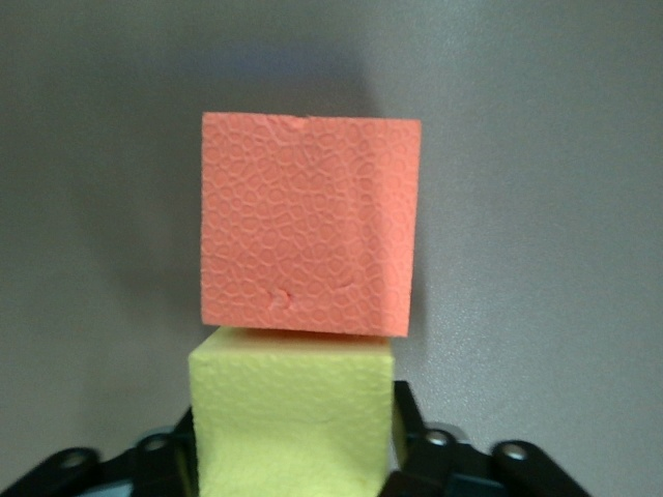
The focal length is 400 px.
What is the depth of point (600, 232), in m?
0.163
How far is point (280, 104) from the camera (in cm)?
16.5
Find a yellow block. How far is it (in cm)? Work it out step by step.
Position in the image: (290, 420)
Edges: (193, 412), (392, 412)
Size in pixels = 392 - 193 = 199 px
Physical size ~ 5.7 cm
Distance = focal length * physical size / size in pixels = 400 * 5.7 / 199 = 11.5 cm
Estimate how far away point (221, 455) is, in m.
0.115
